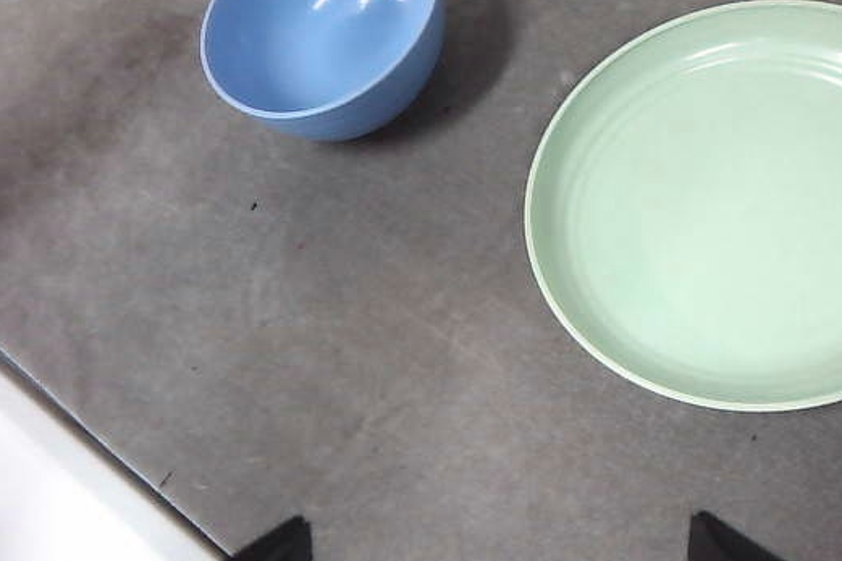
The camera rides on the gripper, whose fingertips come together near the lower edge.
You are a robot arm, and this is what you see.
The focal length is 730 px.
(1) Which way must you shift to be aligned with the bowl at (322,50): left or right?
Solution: left
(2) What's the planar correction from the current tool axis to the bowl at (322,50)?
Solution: left by 10.5cm, then up by 8.8cm
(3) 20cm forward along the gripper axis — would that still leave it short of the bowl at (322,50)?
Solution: yes
